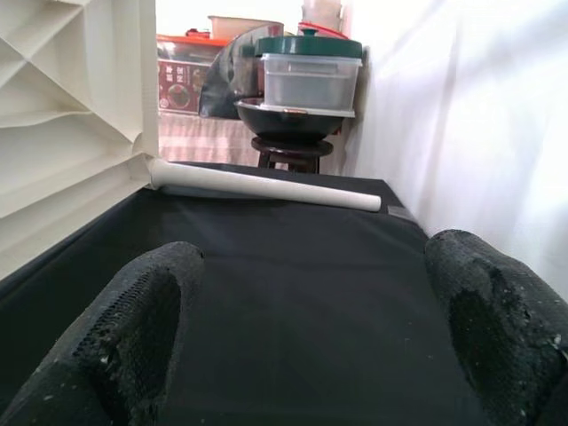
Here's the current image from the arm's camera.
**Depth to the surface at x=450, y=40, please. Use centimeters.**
It's roughly 51.7cm from the lens.

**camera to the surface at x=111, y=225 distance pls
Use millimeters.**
It's roughly 469mm from the lens.

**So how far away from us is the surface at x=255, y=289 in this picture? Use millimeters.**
The camera is 364mm from the surface at x=255, y=289.

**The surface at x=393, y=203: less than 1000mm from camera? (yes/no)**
Yes

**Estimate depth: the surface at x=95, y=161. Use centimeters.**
About 47.7cm.

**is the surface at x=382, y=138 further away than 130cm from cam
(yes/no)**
No

